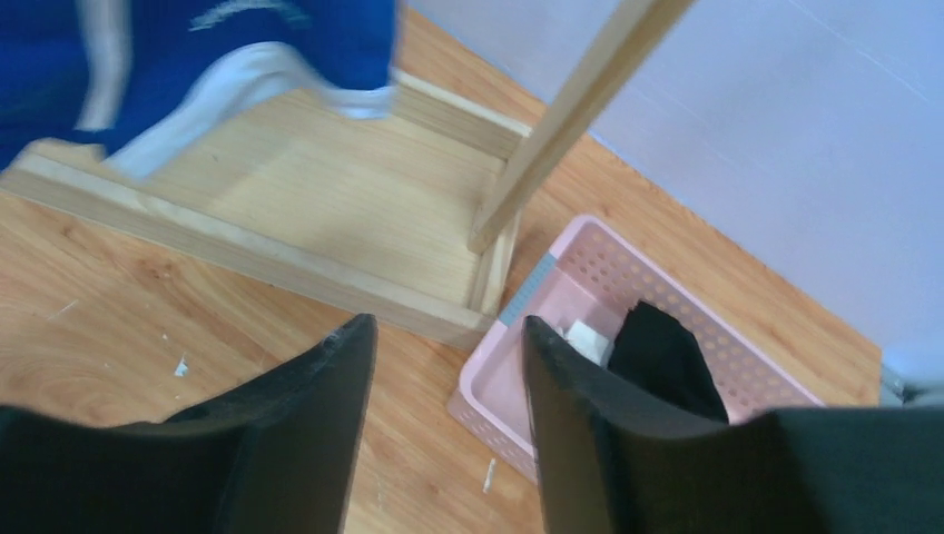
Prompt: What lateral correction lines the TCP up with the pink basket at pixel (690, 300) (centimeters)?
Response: 20.5 cm right

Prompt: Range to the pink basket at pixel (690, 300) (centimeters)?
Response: about 42.8 cm

